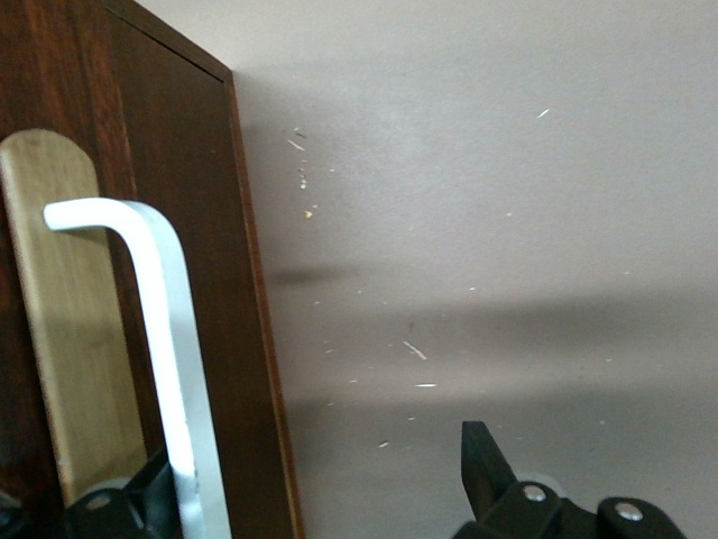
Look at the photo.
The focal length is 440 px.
Query: In its own camera frame, must the tool tip rise or drop to point straight at the white handle @ [168, 371]?
Result: Needs to go up.
Query: Which way should I jog the tool to line it up with the white handle @ [168, 371], left or right?
Result: Hmm, left.
